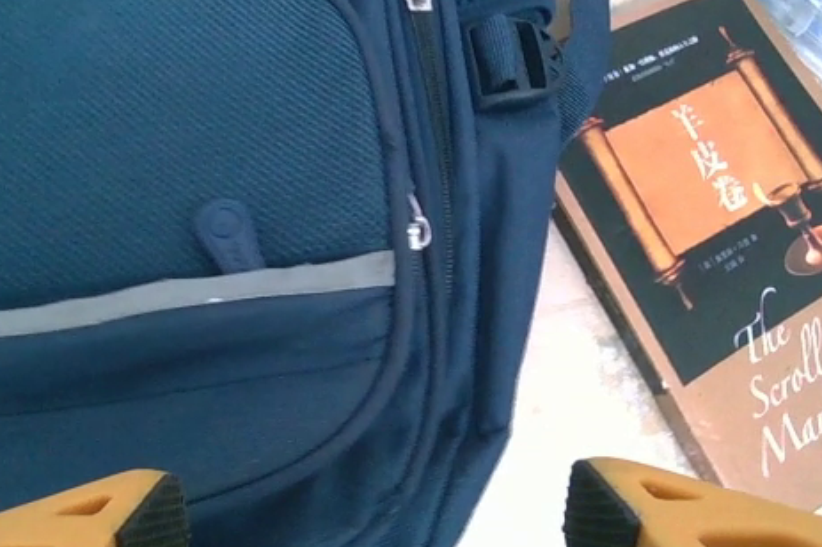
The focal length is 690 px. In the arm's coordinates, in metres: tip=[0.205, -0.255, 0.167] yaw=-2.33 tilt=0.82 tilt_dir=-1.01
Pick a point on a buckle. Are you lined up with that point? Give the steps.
Buckle: at (510, 61)
Spot straight below the gripper: (280, 486)
Gap right in the picture ≈ 0.071 m
Gap up in the picture ≈ 0.135 m
Picture right, in the arm's axes = (cos(yaw), sin(yaw)) = (cos(-2.33), sin(-2.33)) = (-0.688, -0.725)
Picture up, in the arm's axes = (-sin(yaw), cos(yaw)) = (0.725, -0.688)
Move = gap right × picture right + gap up × picture up = 0.071 × (-0.688, -0.725) + 0.135 × (0.725, -0.688) = (0.049, -0.144) m
Target = tip + move = (0.205, -0.255) + (0.049, -0.144) = (0.254, -0.399) m
Length of the move = √(0.049² + (-0.144)²) = 0.152 m
Lined up (within 0.02 m)? 0.152 ≥ 0.02, so no
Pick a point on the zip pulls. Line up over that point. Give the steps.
Zip pulls: at (416, 226)
Spot straight below the gripper: (280, 486)
Gap right in the picture ≈ 0.033 m
Gap up in the picture ≈ 0.068 m
Picture right, in the arm's axes = (cos(yaw), sin(yaw)) = (cos(-2.33), sin(-2.33)) = (-0.688, -0.725)
Picture up, in the arm's axes = (-sin(yaw), cos(yaw)) = (0.725, -0.688)
Move = gap right × picture right + gap up × picture up = 0.033 × (-0.688, -0.725) + 0.068 × (0.725, -0.688) = (0.027, -0.071) m
Target = tip + move = (0.205, -0.255) + (0.027, -0.071) = (0.232, -0.326) m
Length of the move = √(0.027² + (-0.071)²) = 0.076 m
Lined up already (within 0.02 m)? 0.076 ≥ 0.02, so no
